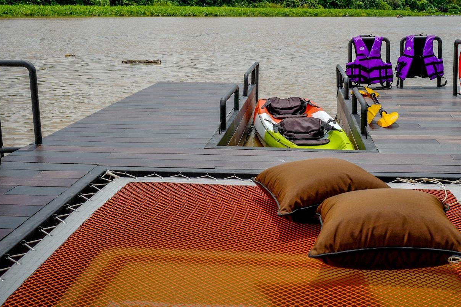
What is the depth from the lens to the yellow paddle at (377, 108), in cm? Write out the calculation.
Opposite edges: (371, 93), (371, 124)
True size across the view ≈ 27.2 cm
Apparent size = 124 − 93 = 31 px
Focal length ≈ 520 px
Distance from the camera = focal length × true size / apparent size = 520 × 27.2 / 31 = 456.3 cm
